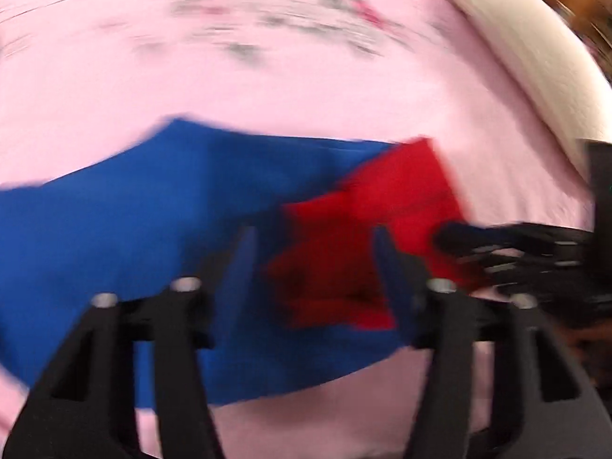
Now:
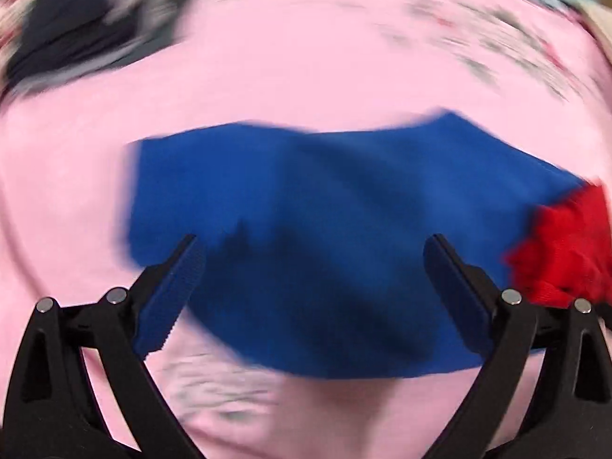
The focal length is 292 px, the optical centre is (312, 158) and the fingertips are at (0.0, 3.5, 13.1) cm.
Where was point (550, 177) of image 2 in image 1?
[331, 155]
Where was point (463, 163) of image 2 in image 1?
[190, 171]
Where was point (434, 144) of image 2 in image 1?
[157, 159]
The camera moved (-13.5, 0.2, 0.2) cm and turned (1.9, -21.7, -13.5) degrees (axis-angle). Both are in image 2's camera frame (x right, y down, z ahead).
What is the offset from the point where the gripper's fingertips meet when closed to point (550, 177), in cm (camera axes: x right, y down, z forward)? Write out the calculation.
Match in image 1: (331, 155)
Lens distortion: too large to triangulate
Estimated depth ≈ 22.2 cm
Right of the camera ≈ 24.2 cm
Down from the camera ≈ 1.9 cm
Offset = (right, down, depth) - fingertips = (24.2, 1.9, 22.2) - (0.0, 3.5, 13.1) = (24.2, -1.6, 9.1) cm
Is that point where the fingertips would close? no
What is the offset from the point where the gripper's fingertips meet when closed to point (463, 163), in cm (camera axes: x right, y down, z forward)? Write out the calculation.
Match in image 1: (190, 171)
Lens distortion: too large to triangulate
Estimated depth ≈ 22.1 cm
Right of the camera ≈ 12.7 cm
Down from the camera ≈ 0.4 cm
Offset = (right, down, depth) - fingertips = (12.7, 0.4, 22.1) - (0.0, 3.5, 13.1) = (12.7, -3.1, 9.0) cm
Is that point where the fingertips would close? no
